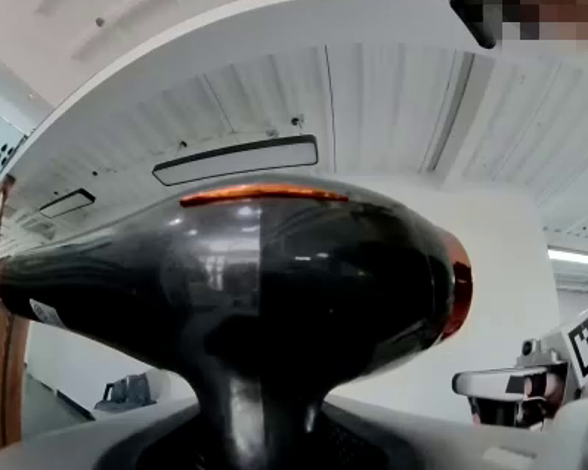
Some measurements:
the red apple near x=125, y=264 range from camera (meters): Red apple not visible.
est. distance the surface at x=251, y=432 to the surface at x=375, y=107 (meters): 1.76
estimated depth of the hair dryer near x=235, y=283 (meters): 0.06
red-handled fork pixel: Not in view.
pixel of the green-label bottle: Not found.
